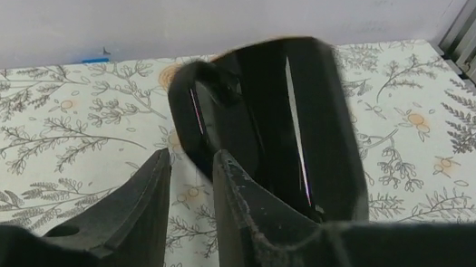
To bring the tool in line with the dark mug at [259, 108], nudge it right.
